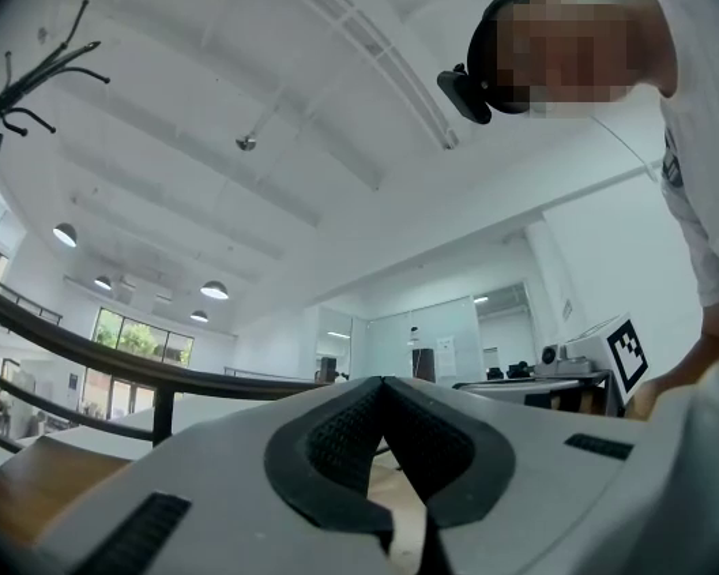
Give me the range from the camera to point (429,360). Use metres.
about 1.839 m
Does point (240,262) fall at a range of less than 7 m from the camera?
yes
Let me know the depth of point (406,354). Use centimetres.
about 456.0 cm
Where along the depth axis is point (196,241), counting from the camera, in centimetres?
about 441.3 cm
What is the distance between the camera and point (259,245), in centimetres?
about 477.8 cm
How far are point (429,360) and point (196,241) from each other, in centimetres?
about 566.3 cm
